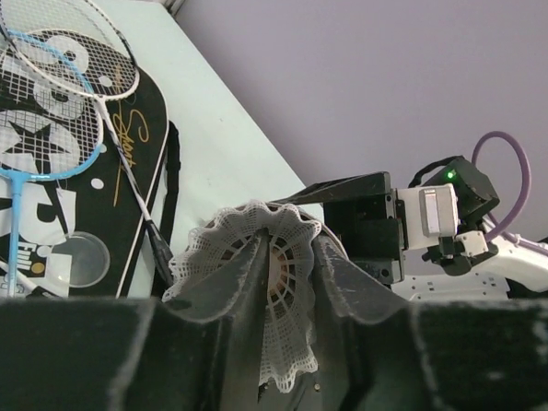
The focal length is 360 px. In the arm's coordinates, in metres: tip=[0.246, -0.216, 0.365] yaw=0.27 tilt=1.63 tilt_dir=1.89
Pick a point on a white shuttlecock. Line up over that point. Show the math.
White shuttlecock: pixel (287, 355)
Spot straight below the gripper: (51, 401)
Error right in the image ~ 0.014 m
Error up in the image ~ -0.041 m (measured in the arm's xy plane; from this camera angle, the point appears above the landing spot)
Image right, in the arm's axes = (cos(yaw), sin(yaw)) = (cos(0.27), sin(0.27)) = (0.964, 0.267)
Image up, in the arm's axes = (-sin(yaw), cos(yaw)) = (-0.267, 0.964)
Move = error right * image right + error up * image up = 0.014 * (0.964, 0.267) + (-0.041) * (-0.267, 0.964) = (0.024, -0.036) m
Target = tip + move = (0.246, -0.216) + (0.024, -0.036) = (0.270, -0.252) m
Length of the move = sqrt(0.024**2 + (-0.036)**2) = 0.043 m
Lined up before the move (within 0.02 m)? 0.043 >= 0.02, so no
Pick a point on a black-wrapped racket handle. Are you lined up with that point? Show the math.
Black-wrapped racket handle: pixel (163, 253)
Spot straight below the gripper: (51, 401)
Error right in the image ~ 0.058 m
Error up in the image ~ 0.184 m
Image right, in the arm's axes = (cos(yaw), sin(yaw)) = (cos(0.27), sin(0.27)) = (0.964, 0.267)
Image up, in the arm's axes = (-sin(yaw), cos(yaw)) = (-0.267, 0.964)
Move = error right * image right + error up * image up = 0.058 * (0.964, 0.267) + 0.184 * (-0.267, 0.964) = (0.007, 0.193) m
Target = tip + move = (0.246, -0.216) + (0.007, 0.193) = (0.253, -0.023) m
Length of the move = sqrt(0.007**2 + 0.193**2) = 0.193 m
Lined up (within 0.02 m)? 0.193 >= 0.02, so no
